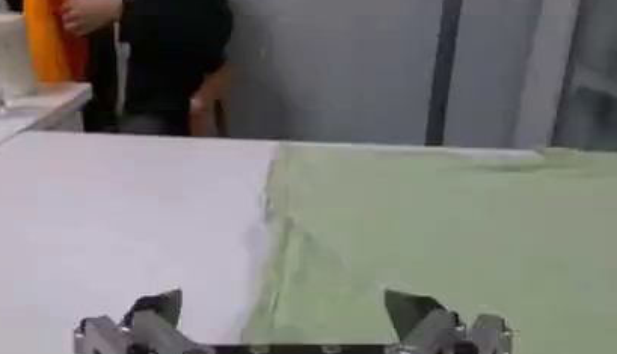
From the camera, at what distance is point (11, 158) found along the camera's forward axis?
582 mm

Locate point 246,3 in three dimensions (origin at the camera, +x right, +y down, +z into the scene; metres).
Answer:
(-0.231, -0.636, 1.811)

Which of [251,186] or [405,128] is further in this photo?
[405,128]

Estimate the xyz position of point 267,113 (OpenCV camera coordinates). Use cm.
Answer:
(-16.7, -25.0, 196.8)

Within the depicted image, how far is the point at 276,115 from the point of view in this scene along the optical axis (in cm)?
196.9

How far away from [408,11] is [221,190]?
4.898 ft

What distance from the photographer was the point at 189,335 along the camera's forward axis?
1.061 ft

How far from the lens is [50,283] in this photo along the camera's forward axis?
0.361m

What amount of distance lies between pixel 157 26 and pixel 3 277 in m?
0.931

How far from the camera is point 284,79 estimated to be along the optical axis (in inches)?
75.30

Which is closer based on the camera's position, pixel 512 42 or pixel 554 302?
pixel 554 302

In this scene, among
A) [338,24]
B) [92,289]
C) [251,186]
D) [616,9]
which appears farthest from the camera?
[338,24]

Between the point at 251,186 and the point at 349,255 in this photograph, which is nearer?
the point at 349,255

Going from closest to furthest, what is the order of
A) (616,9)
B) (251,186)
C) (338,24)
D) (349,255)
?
1. (349,255)
2. (251,186)
3. (616,9)
4. (338,24)

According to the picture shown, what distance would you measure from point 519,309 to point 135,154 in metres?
0.455

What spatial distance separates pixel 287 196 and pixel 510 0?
158.6 centimetres

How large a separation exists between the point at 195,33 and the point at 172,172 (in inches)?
29.57

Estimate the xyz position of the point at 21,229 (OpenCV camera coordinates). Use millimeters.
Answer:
(-264, 49, 431)

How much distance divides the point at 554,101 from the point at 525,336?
1496 mm

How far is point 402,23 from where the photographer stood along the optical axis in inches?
72.08

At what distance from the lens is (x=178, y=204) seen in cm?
49.4

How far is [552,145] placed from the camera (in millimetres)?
1653

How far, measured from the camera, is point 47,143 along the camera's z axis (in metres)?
0.629
